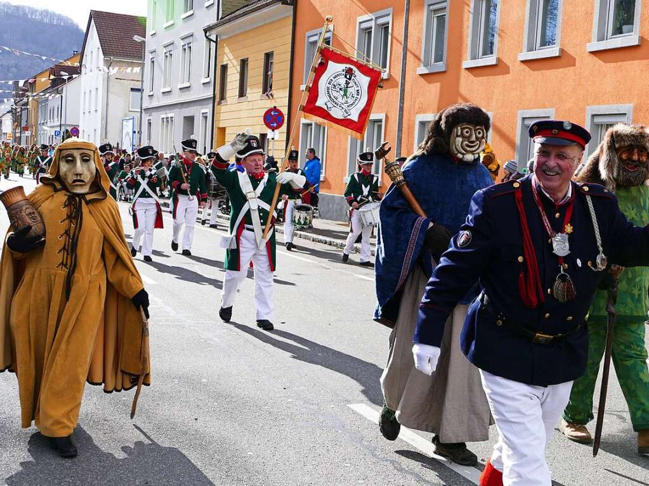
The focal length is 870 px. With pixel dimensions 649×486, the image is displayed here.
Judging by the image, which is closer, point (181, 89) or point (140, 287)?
point (140, 287)

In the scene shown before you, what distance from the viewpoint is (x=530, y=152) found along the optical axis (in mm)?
18016

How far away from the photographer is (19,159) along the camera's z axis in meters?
57.5

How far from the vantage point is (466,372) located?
4.80 meters

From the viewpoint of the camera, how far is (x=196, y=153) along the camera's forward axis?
1692cm

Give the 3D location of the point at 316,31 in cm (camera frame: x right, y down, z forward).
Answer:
(-24, -656, 2702)

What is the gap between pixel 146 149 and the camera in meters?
16.1

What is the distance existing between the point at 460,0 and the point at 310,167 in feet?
20.6

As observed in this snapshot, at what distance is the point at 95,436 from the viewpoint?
515 cm

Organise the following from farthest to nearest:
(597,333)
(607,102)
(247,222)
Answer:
1. (607,102)
2. (247,222)
3. (597,333)

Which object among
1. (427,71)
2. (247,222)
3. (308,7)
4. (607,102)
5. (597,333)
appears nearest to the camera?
(597,333)

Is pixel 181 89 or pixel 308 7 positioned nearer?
pixel 308 7

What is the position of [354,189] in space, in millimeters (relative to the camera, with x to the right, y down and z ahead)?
(553, -980, 15797)

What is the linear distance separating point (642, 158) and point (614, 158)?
0.16m

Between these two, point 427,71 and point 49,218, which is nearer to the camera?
point 49,218

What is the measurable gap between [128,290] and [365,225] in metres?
10.7

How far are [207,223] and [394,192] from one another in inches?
784

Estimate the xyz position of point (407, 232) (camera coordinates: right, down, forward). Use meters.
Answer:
(0.47, -0.06, 4.92)

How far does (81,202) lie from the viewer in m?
5.00

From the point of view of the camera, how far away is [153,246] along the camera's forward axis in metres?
16.9

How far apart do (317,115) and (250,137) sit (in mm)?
1729

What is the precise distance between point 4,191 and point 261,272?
14.1 feet

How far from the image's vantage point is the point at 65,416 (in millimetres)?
4801
